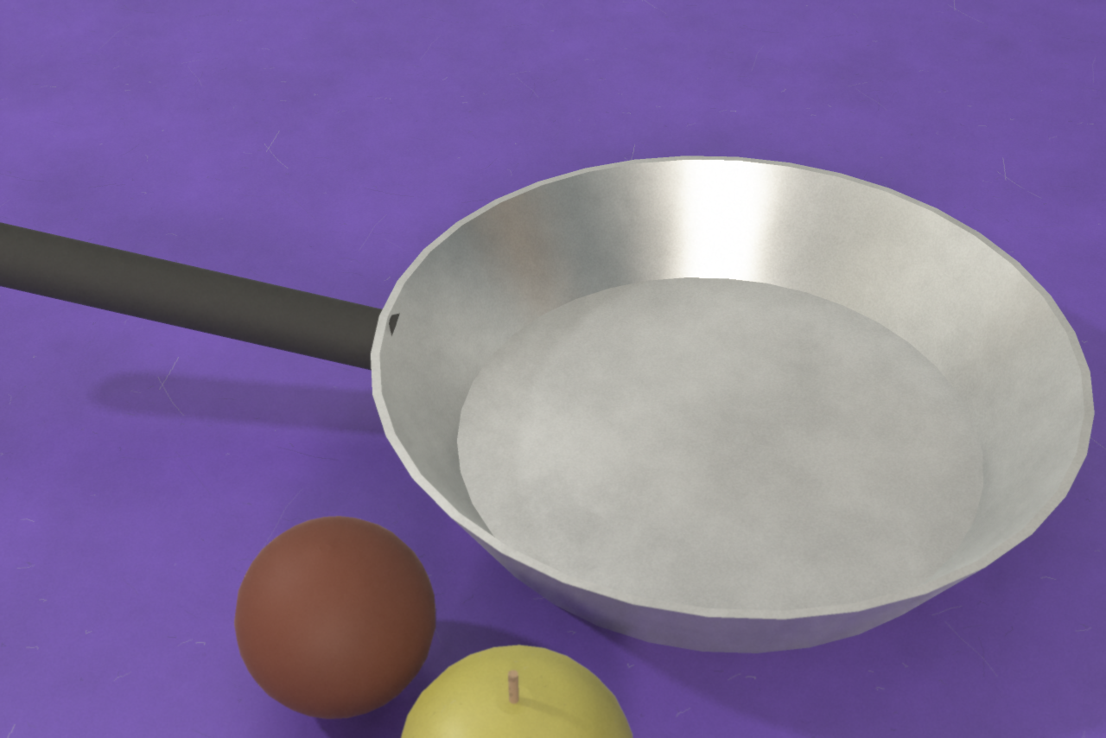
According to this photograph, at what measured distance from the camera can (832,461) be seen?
0.492m

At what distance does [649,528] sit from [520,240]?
139mm

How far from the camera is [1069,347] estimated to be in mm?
476

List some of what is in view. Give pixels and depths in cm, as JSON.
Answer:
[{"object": "ball", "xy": [334, 617], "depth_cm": 38.0}]

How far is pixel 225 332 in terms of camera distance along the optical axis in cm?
49.1

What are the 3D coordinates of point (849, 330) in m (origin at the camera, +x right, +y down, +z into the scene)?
(0.115, -0.015, 0.548)

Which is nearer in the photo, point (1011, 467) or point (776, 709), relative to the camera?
point (776, 709)

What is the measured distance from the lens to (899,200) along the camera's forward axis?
1.790 feet

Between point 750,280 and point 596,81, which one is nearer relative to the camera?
point 750,280

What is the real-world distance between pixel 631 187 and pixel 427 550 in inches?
7.14

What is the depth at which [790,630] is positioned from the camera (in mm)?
403

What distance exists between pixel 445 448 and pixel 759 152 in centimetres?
25.0

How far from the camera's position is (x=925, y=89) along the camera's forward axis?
701 mm

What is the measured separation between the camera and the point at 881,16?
761 mm

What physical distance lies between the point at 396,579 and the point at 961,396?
236mm

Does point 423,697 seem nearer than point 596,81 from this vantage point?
Yes

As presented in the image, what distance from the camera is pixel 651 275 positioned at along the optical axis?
0.574 metres

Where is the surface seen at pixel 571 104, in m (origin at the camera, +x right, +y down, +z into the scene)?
(0.009, -0.129, 0.691)
